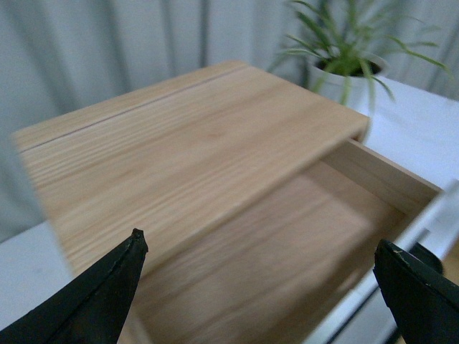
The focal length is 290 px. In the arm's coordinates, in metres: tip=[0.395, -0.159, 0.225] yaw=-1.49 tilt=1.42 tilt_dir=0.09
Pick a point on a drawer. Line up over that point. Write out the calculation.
Drawer: at (262, 279)
Where the gripper would land: (248, 342)
Gap right in the picture ~ 0.021 m
Gap up in the picture ~ 0.094 m
Picture right, in the arm's axes = (cos(yaw), sin(yaw)) = (cos(-1.49), sin(-1.49)) = (0.081, -0.997)
Picture up, in the arm's axes = (-sin(yaw), cos(yaw)) = (0.997, 0.081)
Move = gap right * picture right + gap up * picture up = 0.021 * (0.081, -0.997) + 0.094 * (0.997, 0.081) = (0.095, -0.013) m
Goal = tip + move = (0.395, -0.159) + (0.095, -0.013) = (0.490, -0.172) m
Length of the move = sqrt(0.095**2 + (-0.013)**2) = 0.096 m
Lined up before the move (within 0.02 m)? 0.096 >= 0.02, so no
